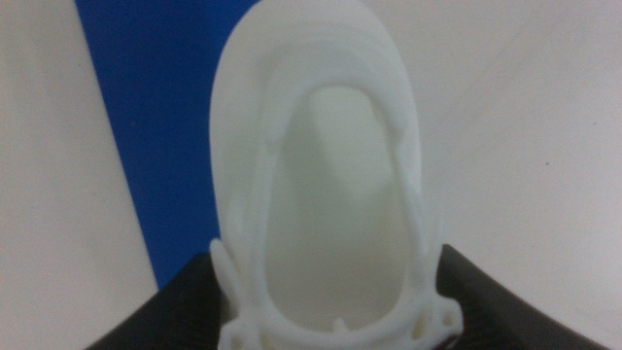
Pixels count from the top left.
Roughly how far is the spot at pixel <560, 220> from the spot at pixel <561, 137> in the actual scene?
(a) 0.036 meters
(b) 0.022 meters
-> a
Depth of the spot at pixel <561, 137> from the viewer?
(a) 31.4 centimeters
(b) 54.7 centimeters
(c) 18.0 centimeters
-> c
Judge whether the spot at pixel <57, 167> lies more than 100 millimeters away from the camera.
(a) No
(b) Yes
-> b
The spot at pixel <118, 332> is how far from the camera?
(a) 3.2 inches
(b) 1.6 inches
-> a
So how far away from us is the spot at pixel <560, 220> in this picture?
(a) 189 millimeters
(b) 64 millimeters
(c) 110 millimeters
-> a
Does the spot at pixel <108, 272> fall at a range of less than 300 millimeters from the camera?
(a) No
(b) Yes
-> b
